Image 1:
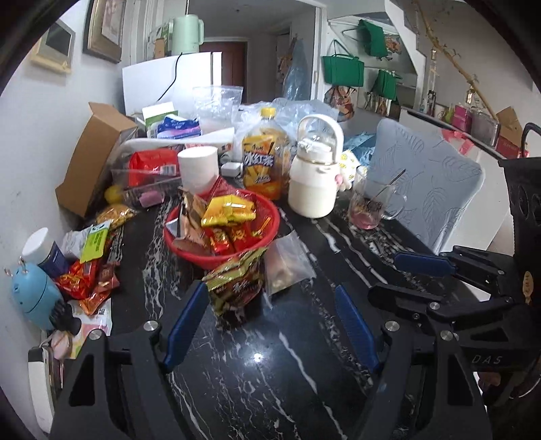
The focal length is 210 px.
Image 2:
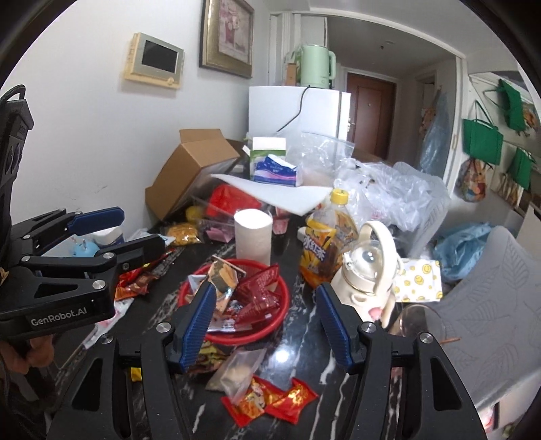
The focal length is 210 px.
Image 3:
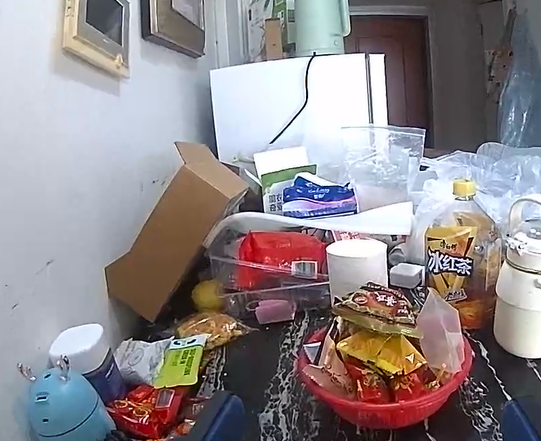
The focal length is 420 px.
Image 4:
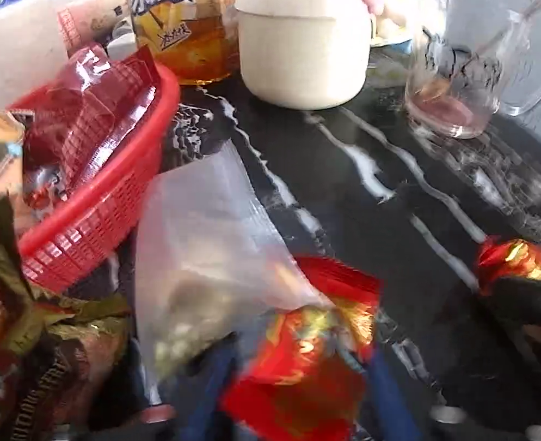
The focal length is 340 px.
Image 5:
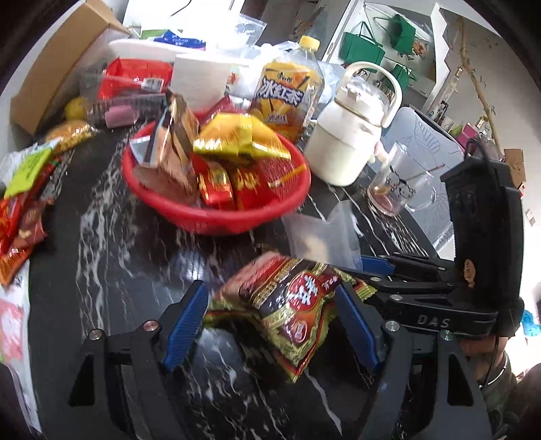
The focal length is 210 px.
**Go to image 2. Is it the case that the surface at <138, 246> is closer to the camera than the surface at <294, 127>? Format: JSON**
{"estimate": true}

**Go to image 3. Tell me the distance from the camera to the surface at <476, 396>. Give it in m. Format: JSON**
{"estimate_m": 0.378}

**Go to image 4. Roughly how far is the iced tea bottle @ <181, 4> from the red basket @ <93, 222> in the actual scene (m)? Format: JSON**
{"estimate_m": 0.205}

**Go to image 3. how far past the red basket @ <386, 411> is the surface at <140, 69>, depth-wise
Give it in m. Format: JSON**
{"estimate_m": 0.515}

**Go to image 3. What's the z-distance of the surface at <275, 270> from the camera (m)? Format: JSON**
{"estimate_m": 0.636}

